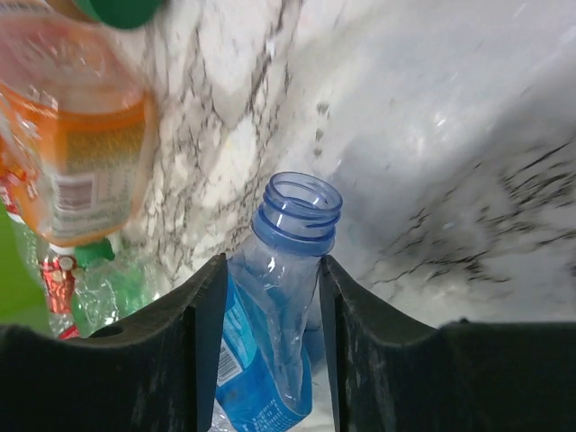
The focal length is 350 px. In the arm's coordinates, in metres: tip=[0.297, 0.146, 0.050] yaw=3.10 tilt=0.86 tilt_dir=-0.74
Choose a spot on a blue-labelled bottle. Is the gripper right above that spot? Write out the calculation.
Blue-labelled bottle: pixel (265, 377)
Spot straight below the gripper: (282, 262)
Gap right in the image: about -0.006 m
Gap up in the image: about -0.063 m
Image right, in the arm's axes = (cos(yaw), sin(yaw)) = (cos(3.10), sin(3.10)) = (-0.999, 0.042)
Image up, in the arm's axes = (-sin(yaw), cos(yaw)) = (-0.042, -0.999)
Move = gap right * image right + gap up * image up = -0.006 * (-0.999, 0.042) + (-0.063) * (-0.042, -0.999) = (0.009, 0.063) m
Target = tip + move = (0.297, 0.146) + (0.009, 0.063) = (0.306, 0.209) m
Length of the move = sqrt(0.009^2 + 0.063^2) = 0.064 m
Lined up (within 0.02 m)? 0.064 >= 0.02, so no
